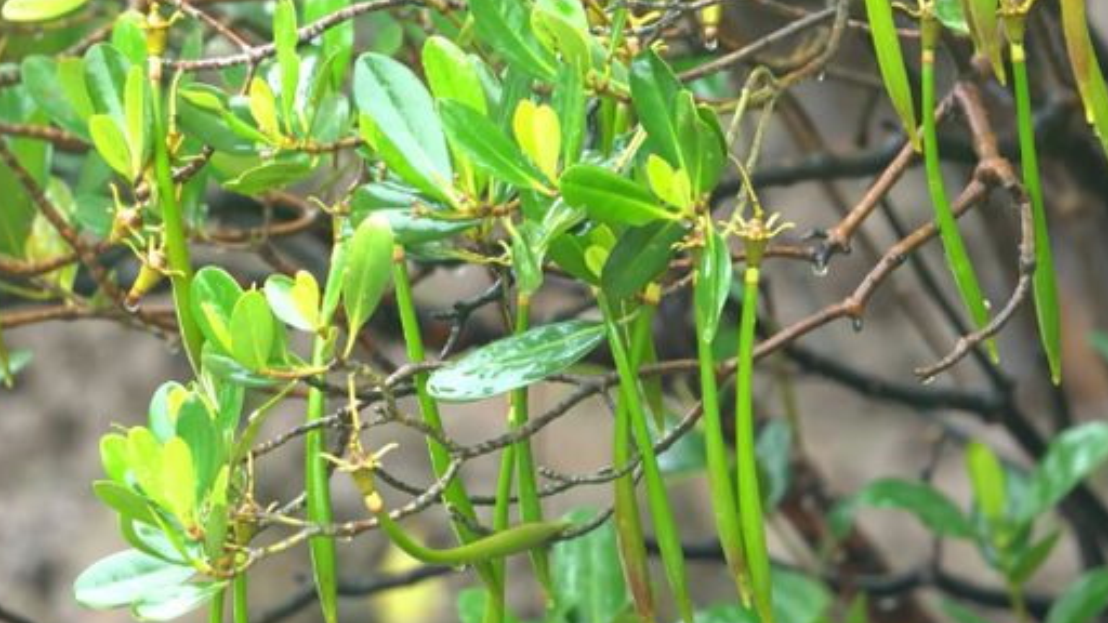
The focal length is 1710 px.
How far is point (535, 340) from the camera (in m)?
0.93
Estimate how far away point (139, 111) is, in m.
0.94
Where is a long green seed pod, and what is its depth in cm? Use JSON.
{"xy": [747, 457], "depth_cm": 86.1}
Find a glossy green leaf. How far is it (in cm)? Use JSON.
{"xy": [516, 362], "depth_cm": 91.3}
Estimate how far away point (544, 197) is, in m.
0.92
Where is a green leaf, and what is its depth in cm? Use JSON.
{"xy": [403, 122], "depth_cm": 93.7}
